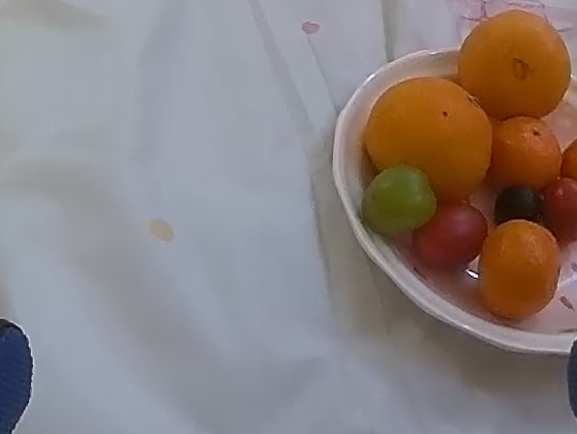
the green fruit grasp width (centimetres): 3.5
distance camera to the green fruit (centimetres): 27.3
